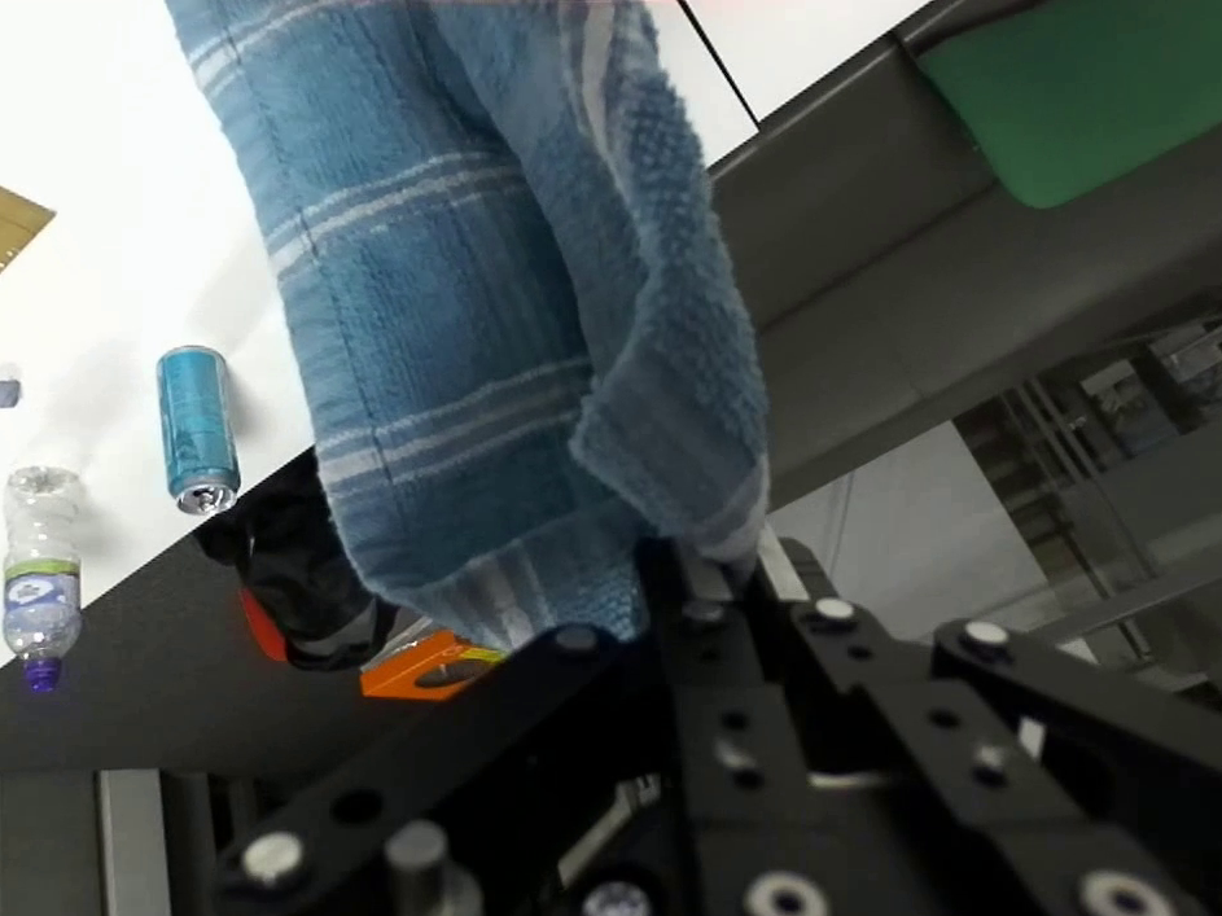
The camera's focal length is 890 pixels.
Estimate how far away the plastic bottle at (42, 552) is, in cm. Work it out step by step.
Actual size ≈ 25.2 cm
Opposite edges: (41, 691), (44, 467)
Apparent size = √((44 − 41)² + (691 − 467)²) = 224 px
Distance from the camera = focal length × actual size / apparent size = 890 × 25.2 / 224 = 100.1 cm
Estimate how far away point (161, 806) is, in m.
4.439
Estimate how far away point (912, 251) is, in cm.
170.0
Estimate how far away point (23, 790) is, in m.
4.048
